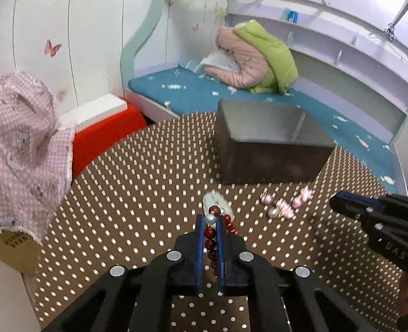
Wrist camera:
(1) I need the actual distance from pixel column 202, row 172 to pixel column 119, row 124, not the on-screen one.
(A) 101.6 centimetres
(B) 30.3 centimetres
(C) 185.9 centimetres
(D) 55.5 centimetres
Solution: (A) 101.6 centimetres
(2) Estimate the camera's range to the box near column 272, row 158.
(A) 5.4 centimetres
(B) 19.3 centimetres
(C) 8.3 centimetres
(D) 12.6 centimetres
Solution: (B) 19.3 centimetres
(3) Which of pixel column 202, row 172 or pixel column 173, row 81 is the shorter distance from the camera?
(A) pixel column 202, row 172
(B) pixel column 173, row 81
Solution: (A) pixel column 202, row 172
